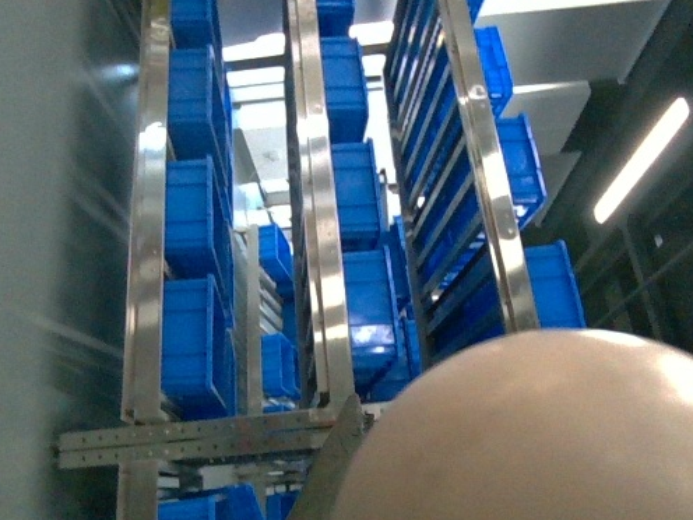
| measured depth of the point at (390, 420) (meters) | 0.088 |
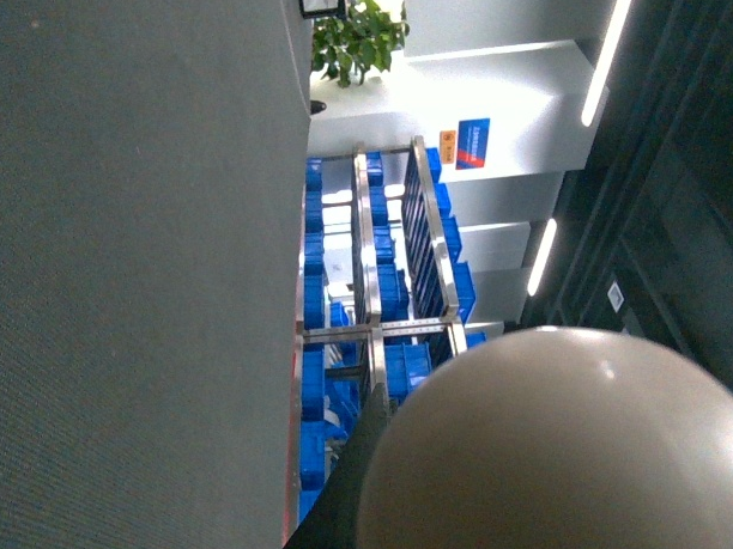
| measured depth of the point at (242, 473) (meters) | 0.539 |
